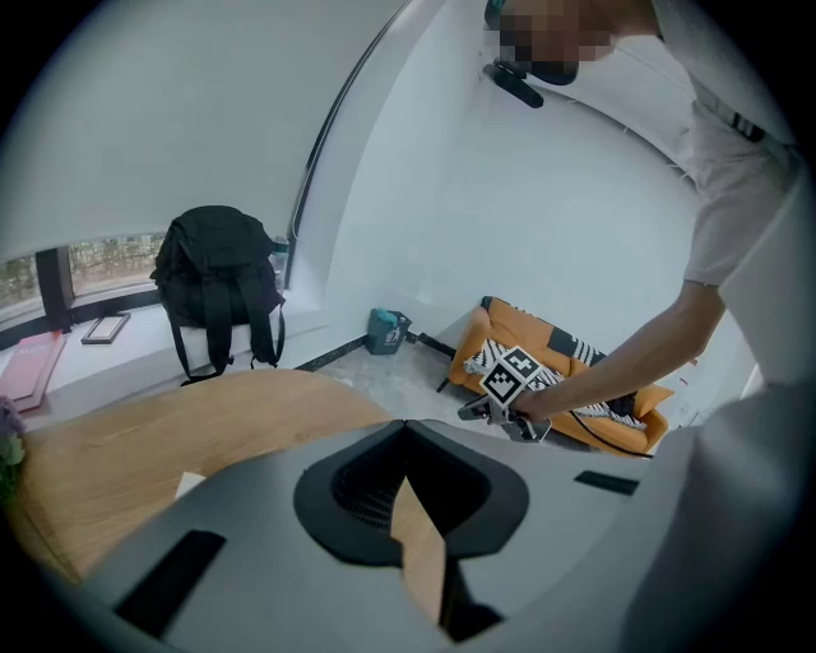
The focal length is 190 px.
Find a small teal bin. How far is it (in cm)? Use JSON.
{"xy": [384, 338], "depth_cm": 129.0}
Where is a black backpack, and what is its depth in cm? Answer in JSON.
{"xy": [233, 245], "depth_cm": 42.4}
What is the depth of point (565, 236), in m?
1.12
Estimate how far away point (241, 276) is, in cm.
45.9
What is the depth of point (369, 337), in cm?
134.0
